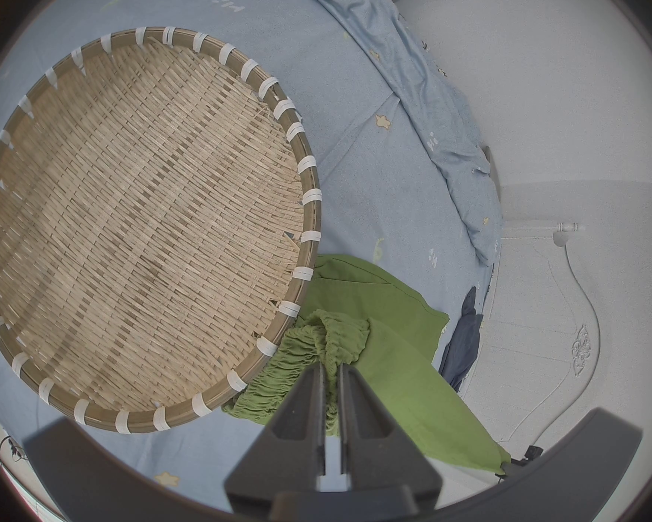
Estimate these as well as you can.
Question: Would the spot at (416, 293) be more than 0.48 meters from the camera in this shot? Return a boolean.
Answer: False

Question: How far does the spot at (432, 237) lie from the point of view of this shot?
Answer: Approximately 0.402 meters

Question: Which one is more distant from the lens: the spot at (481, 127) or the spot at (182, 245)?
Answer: The spot at (481, 127)

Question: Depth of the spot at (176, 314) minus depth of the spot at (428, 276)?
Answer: Approximately -0.263 meters

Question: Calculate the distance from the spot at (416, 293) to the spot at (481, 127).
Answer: Approximately 1.422 meters

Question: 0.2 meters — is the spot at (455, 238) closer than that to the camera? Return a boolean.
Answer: False

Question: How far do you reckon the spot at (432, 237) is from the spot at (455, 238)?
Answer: Approximately 0.168 meters

